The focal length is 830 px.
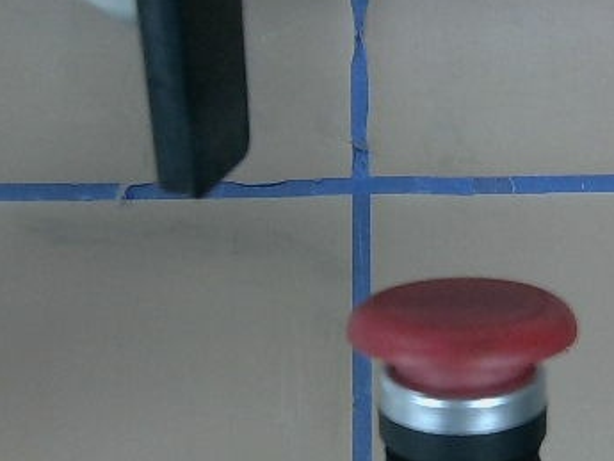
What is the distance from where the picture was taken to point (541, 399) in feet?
0.429

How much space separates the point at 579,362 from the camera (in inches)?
16.50

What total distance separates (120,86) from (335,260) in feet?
0.526

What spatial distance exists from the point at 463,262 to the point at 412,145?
73mm

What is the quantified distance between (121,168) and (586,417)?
0.940 ft

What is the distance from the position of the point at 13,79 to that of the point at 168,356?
0.611 ft

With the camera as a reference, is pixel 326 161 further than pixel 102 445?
Yes

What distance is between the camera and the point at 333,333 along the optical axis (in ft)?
1.438

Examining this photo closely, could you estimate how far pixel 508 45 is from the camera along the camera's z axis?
47.3 centimetres

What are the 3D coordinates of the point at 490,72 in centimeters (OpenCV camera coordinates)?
(10.4, -9.0, 46.9)

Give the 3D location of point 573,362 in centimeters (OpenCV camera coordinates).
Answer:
(14.0, 6.9, 42.0)

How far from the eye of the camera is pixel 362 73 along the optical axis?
0.477m

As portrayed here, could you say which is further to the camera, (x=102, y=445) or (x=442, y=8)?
(x=442, y=8)

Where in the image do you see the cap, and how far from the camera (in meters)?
[460, 331], 0.124 meters

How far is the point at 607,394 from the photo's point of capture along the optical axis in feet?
1.354

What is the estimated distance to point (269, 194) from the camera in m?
0.464

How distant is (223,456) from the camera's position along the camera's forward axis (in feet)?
1.402
